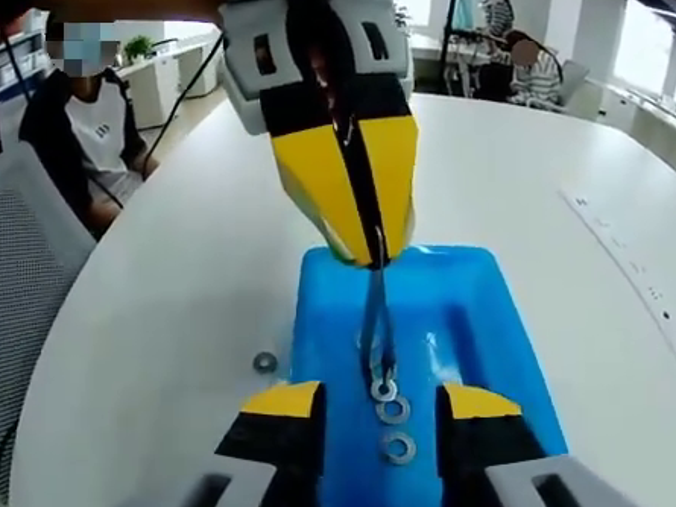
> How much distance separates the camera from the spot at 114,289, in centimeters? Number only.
24.3
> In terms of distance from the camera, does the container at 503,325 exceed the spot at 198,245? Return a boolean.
False
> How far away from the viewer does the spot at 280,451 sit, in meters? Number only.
0.074
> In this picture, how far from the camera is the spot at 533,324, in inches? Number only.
8.2
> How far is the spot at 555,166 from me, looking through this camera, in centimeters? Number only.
41.8
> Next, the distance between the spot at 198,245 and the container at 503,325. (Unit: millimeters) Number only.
263
